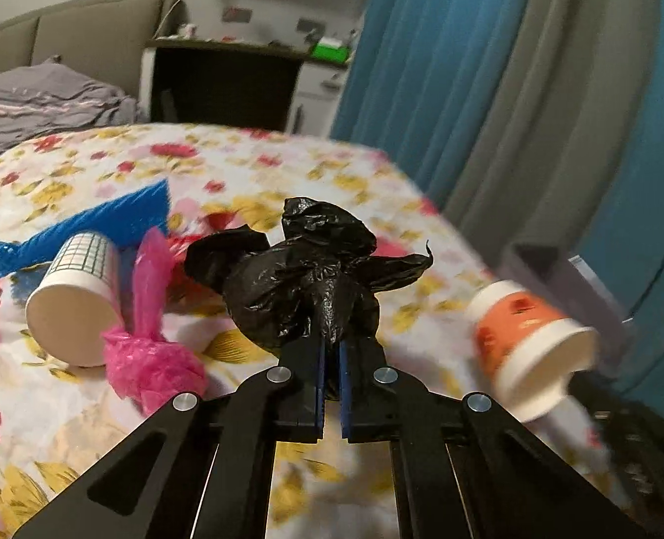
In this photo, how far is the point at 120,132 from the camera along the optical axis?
0.410 meters

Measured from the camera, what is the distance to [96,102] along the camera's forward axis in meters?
0.839

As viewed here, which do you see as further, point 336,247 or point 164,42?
point 164,42

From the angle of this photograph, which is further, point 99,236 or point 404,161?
point 404,161

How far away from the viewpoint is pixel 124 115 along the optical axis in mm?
929

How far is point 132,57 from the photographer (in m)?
0.978

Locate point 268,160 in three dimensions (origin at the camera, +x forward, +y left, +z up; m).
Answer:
(0.447, 0.100, 0.171)

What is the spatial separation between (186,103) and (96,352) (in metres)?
1.615

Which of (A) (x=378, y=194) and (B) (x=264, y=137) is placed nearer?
(A) (x=378, y=194)

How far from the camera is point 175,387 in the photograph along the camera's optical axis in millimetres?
125

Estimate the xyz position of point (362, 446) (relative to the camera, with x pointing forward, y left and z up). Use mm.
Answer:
(166, -19, -112)

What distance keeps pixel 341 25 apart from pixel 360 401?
80.91 inches

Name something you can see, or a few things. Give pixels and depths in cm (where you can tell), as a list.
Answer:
- rumpled grey blanket [29, 106]
- crumpled black plastic bag [306, 274]: 11.8 cm

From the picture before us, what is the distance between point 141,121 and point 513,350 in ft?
4.833

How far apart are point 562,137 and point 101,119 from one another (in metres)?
1.448

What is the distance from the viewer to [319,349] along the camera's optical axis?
3.60 inches

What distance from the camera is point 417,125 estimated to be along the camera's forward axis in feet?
2.367

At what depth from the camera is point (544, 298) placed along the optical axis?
0.922 feet
